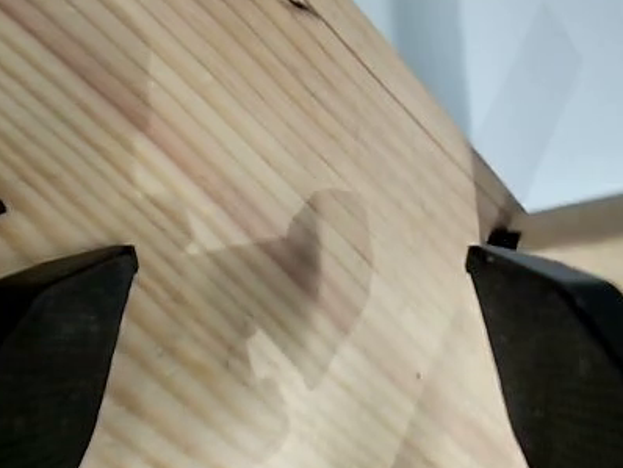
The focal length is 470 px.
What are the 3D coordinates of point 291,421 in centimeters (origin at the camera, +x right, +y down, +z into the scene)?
(-0.5, 4.8, 12.2)

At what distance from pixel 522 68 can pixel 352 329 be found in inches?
6.24

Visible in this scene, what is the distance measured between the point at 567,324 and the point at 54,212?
0.100 metres

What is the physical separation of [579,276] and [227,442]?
0.086 m

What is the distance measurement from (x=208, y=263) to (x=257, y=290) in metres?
0.014

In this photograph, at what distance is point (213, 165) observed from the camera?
0.399ft

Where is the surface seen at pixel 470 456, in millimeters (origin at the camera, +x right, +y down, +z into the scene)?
(49, 68, 146)

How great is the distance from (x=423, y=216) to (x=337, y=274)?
0.036m

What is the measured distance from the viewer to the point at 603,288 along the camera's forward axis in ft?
0.223

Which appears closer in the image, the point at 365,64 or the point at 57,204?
the point at 57,204

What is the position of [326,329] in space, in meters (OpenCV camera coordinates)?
(0.004, 0.026, 0.130)

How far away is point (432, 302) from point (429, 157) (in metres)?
0.047

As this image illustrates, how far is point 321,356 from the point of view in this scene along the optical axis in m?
0.128

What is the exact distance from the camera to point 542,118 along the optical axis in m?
0.218

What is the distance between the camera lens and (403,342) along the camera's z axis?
14.0 centimetres

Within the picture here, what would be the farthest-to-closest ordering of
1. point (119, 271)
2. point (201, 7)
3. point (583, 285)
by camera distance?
point (201, 7), point (119, 271), point (583, 285)

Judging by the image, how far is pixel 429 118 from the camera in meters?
0.159

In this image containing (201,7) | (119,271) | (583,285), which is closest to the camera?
(583,285)

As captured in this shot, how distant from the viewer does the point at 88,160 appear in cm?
10.9

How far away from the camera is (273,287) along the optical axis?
12.5 cm

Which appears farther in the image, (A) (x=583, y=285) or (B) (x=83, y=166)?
(B) (x=83, y=166)

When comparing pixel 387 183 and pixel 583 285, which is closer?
pixel 583 285

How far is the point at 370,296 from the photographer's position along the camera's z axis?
137 millimetres
